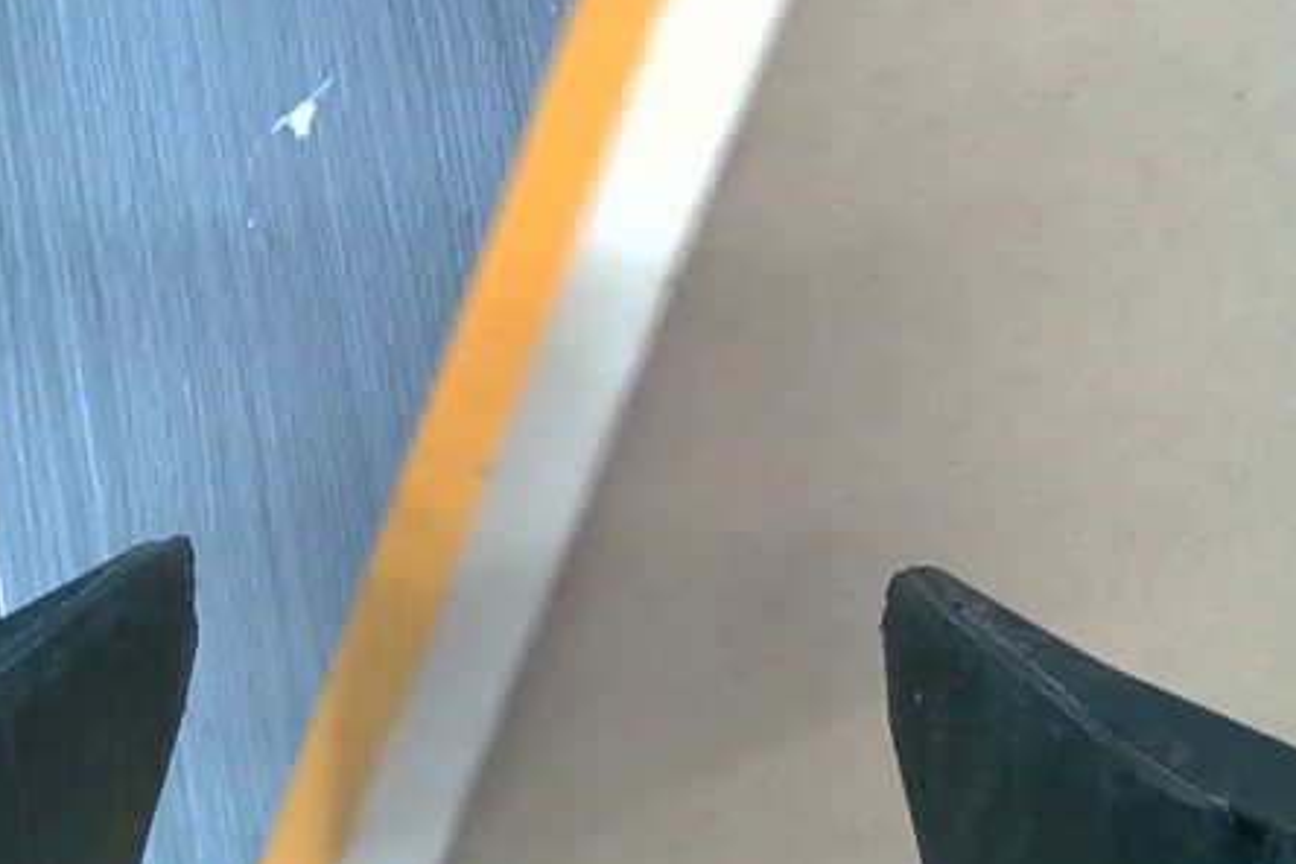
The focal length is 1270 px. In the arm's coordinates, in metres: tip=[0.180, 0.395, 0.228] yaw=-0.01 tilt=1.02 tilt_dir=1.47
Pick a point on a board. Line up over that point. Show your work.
Board: at (1125, 325)
Going straight down, the gripper lands at: (533, 584)
Offset right in the image ≈ 0.095 m
Offset up in the image ≈ 0.041 m
Image right, in the arm's axes = (cos(yaw), sin(yaw)) = (cos(-0.01), sin(-0.01)) = (1.000, -0.010)
Image up, in the arm's axes = (-sin(yaw), cos(yaw)) = (0.010, 1.000)
Move = offset right · image right + offset up · image up = 0.095 · (1.000, -0.010) + 0.041 · (0.010, 1.000) = (0.095, 0.040) m
Goal = tip + move = (0.180, 0.395) + (0.095, 0.040) = (0.275, 0.435) m
Length of the move = √(0.095² + 0.040²) = 0.103 m
Lined up before moving (within 0.02 m)? 0.103 ≥ 0.02, so no
